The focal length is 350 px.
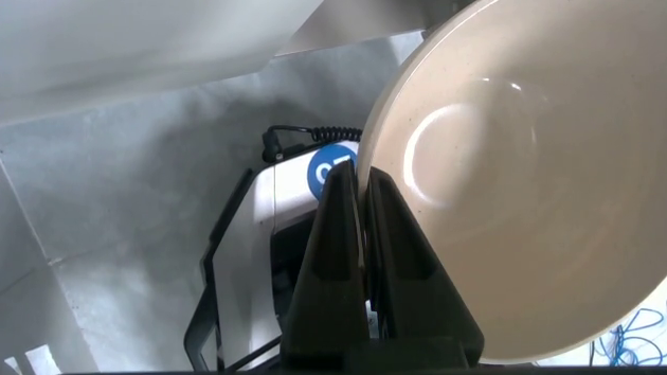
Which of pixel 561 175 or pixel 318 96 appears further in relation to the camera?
pixel 318 96

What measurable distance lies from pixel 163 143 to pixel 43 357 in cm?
35.6

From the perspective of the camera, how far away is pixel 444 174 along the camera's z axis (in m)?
0.151

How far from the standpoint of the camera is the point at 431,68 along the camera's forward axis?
0.386 ft

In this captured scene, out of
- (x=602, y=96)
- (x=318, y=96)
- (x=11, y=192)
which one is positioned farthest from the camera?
(x=318, y=96)

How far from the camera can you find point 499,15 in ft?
0.367

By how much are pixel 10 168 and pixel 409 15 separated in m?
0.739

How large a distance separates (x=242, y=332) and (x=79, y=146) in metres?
0.380

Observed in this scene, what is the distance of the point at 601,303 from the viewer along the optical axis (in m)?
0.141

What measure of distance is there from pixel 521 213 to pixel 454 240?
0.114 ft

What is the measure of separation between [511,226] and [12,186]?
0.658 metres

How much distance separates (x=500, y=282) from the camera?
0.507 ft

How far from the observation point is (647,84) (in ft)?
0.417

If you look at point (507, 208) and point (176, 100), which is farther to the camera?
point (176, 100)

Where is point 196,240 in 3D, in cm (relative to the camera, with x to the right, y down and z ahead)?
(-25.3, 9.9, 62.9)

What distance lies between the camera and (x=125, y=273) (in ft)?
1.923

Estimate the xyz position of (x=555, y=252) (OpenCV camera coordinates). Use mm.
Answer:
(102, 30, 156)

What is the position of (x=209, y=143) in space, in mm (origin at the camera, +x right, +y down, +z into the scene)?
(-225, -79, 619)

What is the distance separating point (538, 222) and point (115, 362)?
72.1 centimetres

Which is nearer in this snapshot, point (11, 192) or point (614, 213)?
point (614, 213)

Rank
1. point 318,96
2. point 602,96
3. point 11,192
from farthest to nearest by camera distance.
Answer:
point 318,96, point 11,192, point 602,96

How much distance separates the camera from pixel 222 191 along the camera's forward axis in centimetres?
63.9

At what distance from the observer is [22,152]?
19.54 inches
